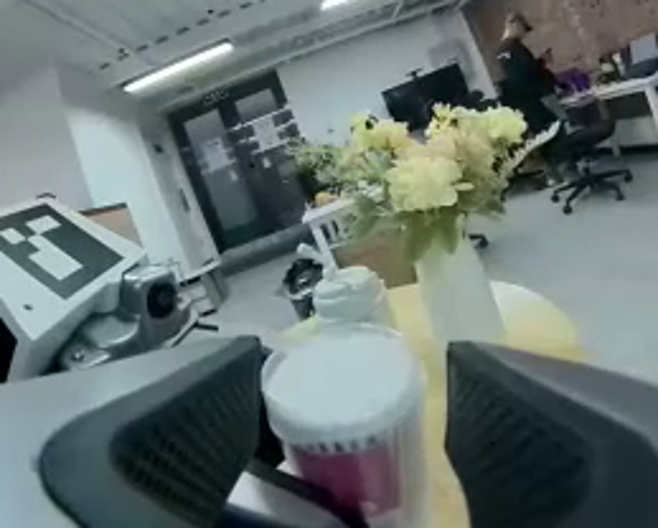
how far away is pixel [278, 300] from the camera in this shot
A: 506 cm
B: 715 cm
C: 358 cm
C
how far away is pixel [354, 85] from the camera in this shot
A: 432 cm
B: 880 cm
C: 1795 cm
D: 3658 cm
A
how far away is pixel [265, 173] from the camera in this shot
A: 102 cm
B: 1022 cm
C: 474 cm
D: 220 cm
C
